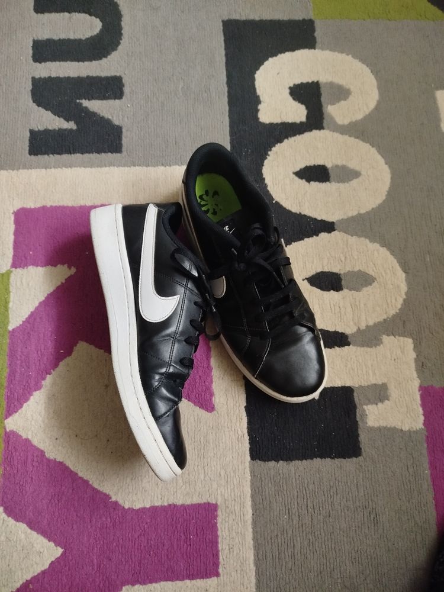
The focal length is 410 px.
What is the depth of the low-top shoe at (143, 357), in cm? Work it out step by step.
Edge pixels: (135, 204), (179, 474)
True span parallel to the image plane ~ 28.5 cm
Span in pixels = sqrt((179 - 135)**2 + (474 - 204)**2) = 274 px
Distance from the camera = focal length * true span / span in pixels = 410 * 28.5 / 274 = 42.6 cm
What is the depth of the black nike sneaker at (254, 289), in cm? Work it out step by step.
Edge pixels: (197, 147), (301, 402)
True span parallel to the image plane ~ 29.5 cm
Span in pixels = sqrt((301 - 197)**2 + (402 - 147)**2) = 275 px
Distance from the camera = focal length * true span / span in pixels = 410 * 29.5 / 275 = 44.0 cm
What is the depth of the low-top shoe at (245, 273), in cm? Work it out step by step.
Edge pixels: (198, 147), (302, 402)
True span parallel to the image plane ~ 29.6 cm
Span in pixels = sqrt((302 - 198)**2 + (402 - 147)**2) = 275 px
Distance from the camera = focal length * true span / span in pixels = 410 * 29.6 / 275 = 44.1 cm
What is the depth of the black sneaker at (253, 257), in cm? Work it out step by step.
Edge pixels: (197, 148), (302, 402)
True span parallel to the image plane ~ 29.5 cm
Span in pixels = sqrt((302 - 197)**2 + (402 - 148)**2) = 275 px
Distance from the camera = focal length * true span / span in pixels = 410 * 29.5 / 275 = 44.0 cm
